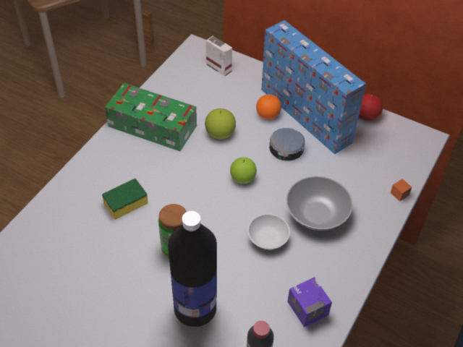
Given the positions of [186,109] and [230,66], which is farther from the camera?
[230,66]

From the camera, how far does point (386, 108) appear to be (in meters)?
2.066

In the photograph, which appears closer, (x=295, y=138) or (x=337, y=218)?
(x=337, y=218)

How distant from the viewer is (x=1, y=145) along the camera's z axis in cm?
269.8

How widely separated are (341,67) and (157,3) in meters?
1.887

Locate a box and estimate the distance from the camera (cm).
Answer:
[309,301], 137.2 cm

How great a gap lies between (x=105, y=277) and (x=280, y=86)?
0.650 metres

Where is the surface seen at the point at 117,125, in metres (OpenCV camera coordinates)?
(-0.282, -0.119, 1.716)

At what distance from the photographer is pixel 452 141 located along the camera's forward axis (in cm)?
202.3

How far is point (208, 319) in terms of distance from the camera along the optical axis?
138.8 centimetres

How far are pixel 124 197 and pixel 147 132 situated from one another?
0.686 feet

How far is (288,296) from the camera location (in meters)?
1.412

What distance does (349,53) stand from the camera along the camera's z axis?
1.998 metres

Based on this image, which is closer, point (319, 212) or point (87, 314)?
point (87, 314)

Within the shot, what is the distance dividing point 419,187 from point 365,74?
50.6cm

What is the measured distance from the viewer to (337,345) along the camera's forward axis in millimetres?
1372

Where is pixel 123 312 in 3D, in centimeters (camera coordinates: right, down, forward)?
(-22.0, 28.3, 140.9)

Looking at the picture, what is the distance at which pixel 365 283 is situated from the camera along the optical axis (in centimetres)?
146.3
